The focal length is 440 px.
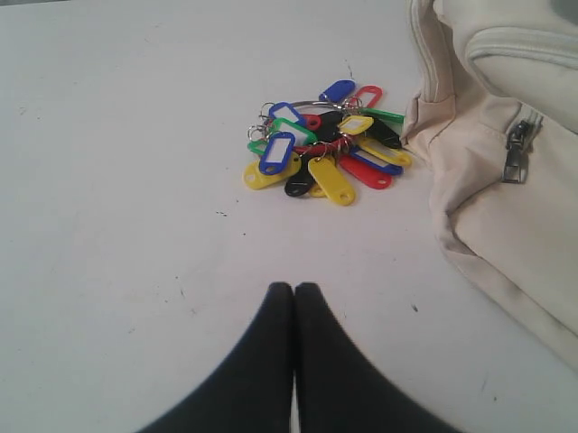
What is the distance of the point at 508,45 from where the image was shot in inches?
7.17

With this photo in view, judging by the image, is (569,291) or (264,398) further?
(569,291)

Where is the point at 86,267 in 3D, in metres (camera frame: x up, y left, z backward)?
(-0.046, 0.132, -0.293)

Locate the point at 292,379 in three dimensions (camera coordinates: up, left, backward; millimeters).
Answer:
(-38, -1, -93)

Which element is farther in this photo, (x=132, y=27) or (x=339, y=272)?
(x=132, y=27)

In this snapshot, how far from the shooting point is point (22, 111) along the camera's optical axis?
0.440 metres

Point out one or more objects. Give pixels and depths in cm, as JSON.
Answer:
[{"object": "table", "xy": [118, 179], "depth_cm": 35.8}, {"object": "key tags", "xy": [325, 149], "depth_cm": 35.2}]

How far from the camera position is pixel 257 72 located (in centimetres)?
47.7

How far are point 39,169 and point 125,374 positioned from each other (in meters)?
0.215

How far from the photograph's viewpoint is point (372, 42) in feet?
1.698

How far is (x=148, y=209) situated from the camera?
0.331 metres

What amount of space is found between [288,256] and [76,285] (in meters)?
0.135

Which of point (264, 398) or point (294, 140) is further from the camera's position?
point (294, 140)

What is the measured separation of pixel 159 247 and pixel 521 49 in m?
0.238

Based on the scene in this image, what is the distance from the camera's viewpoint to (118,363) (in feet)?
0.795

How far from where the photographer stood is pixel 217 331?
0.832 feet

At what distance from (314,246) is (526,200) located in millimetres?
135

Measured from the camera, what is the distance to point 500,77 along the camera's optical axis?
0.192 meters
